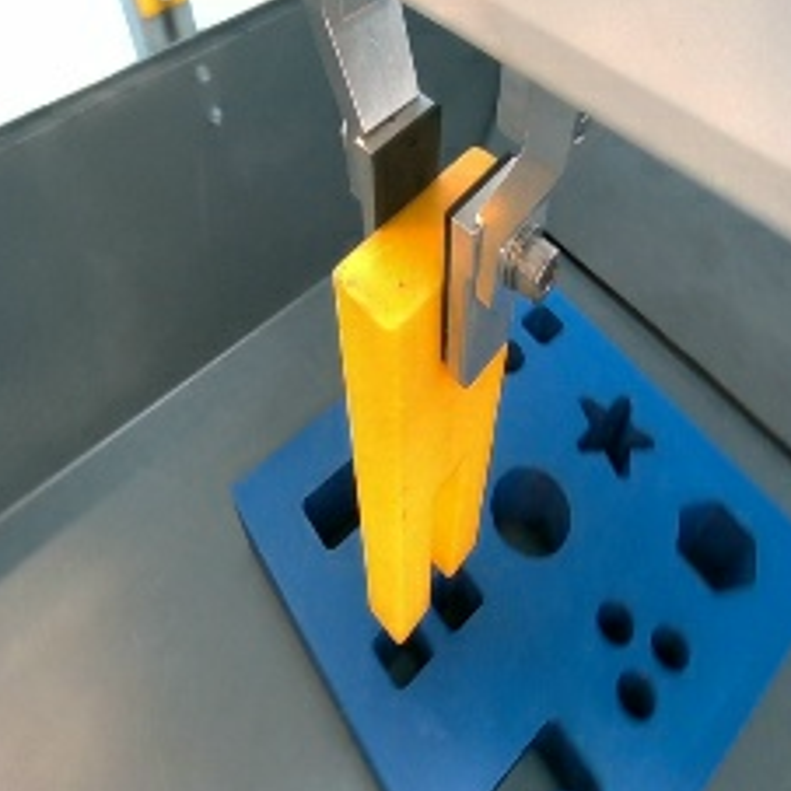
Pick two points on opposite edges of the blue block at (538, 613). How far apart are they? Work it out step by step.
Physical size ≈ 23.8 cm
Endpoints: (348, 716), (761, 494)
Apparent size = √((761 - 348)² + (716 - 494)²) = 469 px
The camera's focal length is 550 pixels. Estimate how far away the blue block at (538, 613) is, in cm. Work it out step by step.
Depth = focal length × physical size / apparent size = 550 × 23.8 / 469 = 27.9 cm
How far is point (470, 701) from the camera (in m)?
0.250
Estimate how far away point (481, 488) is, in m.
0.218
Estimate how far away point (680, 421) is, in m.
0.320
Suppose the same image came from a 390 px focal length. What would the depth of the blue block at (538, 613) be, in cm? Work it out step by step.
Depth = focal length × physical size / apparent size = 390 × 23.8 / 469 = 19.8 cm
